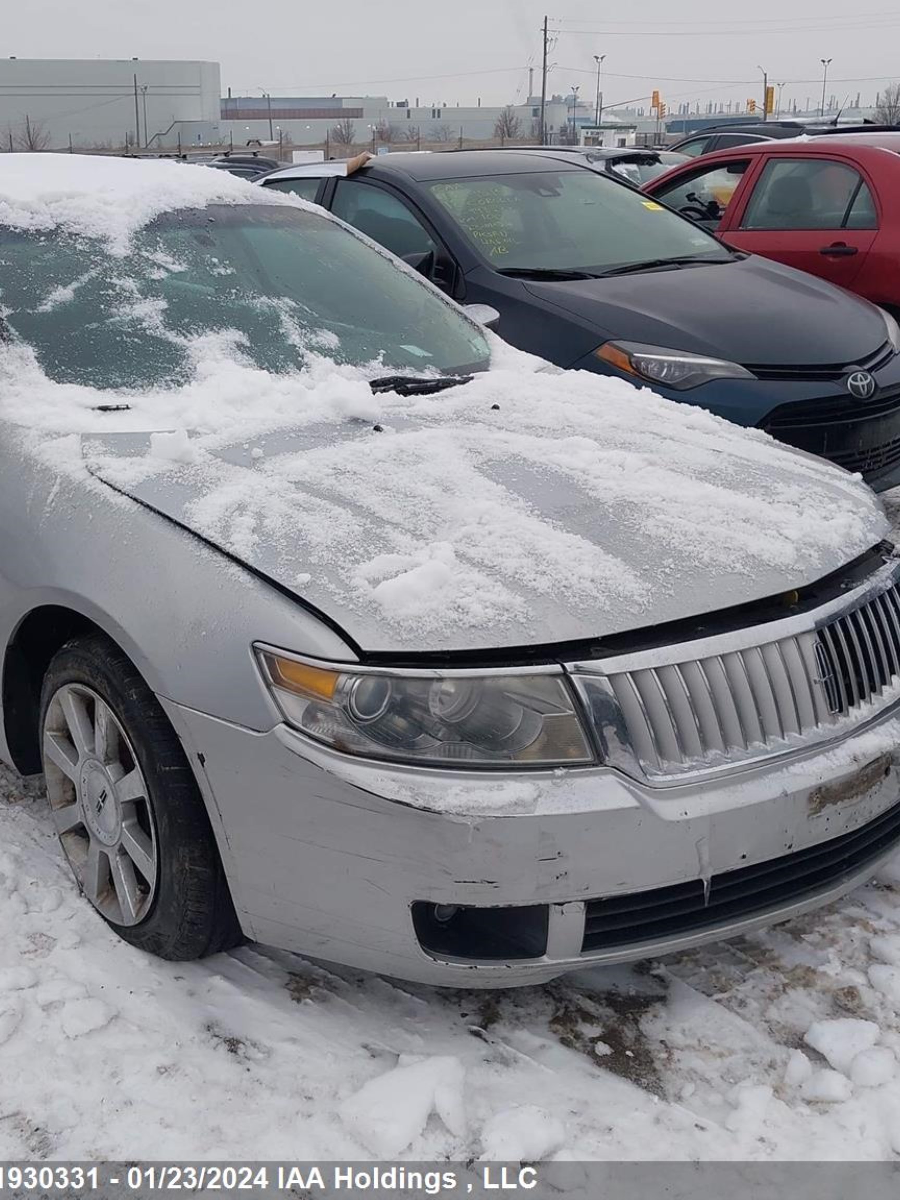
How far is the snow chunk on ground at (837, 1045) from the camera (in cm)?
247.7
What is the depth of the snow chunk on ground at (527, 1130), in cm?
226.2
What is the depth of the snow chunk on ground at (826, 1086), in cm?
235.0
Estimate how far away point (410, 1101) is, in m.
2.338
